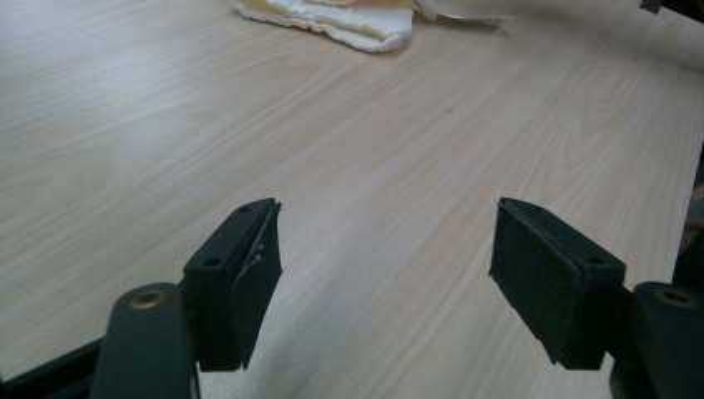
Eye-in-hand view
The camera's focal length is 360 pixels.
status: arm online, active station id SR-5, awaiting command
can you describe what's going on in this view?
two black gripper fingers reach in from the bottom corners over a light wood-grain tabletop. a folded cream-coloured cloth sits at the top edge, partly cut off, and the table's edge runs down the right side. the space between the fingers is empty.
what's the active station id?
SR-5
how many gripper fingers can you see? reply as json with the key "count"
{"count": 2}
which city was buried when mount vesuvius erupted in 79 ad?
pompeii was buried by the eruption, along with nearby towns like herculaneum.
I want to know how far the spot at <288, 130> is from the cloth seen at <331, 17>. (Unit: cm) Number only.
13.1
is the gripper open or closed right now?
it's open
